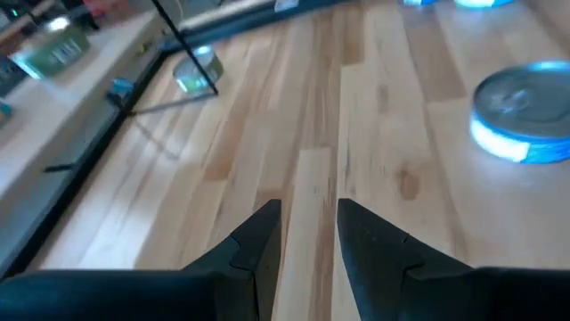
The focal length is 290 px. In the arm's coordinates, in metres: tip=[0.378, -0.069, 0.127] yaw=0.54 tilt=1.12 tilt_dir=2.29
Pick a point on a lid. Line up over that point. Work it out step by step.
Lid: at (521, 101)
Spot straight below the gripper: (370, 312)
Error right in the image ≈ 0.151 m
Error up in the image ≈ 0.132 m
Image right, in the arm's axes = (cos(yaw), sin(yaw)) = (cos(0.54), sin(0.54)) = (0.858, 0.514)
Image up, in the arm's axes = (-sin(yaw), cos(yaw)) = (-0.514, 0.858)
Move = error right × image right + error up × image up = 0.151 × (0.858, 0.514) + 0.132 × (-0.514, 0.858) = (0.062, 0.191) m
Target = tip + move = (0.378, -0.069) + (0.062, 0.191) = (0.440, 0.122) m
Length of the move = √(0.062² + 0.191²) = 0.201 m
Lined up before moving (within 0.02 m)? 0.201 ≥ 0.02, so no
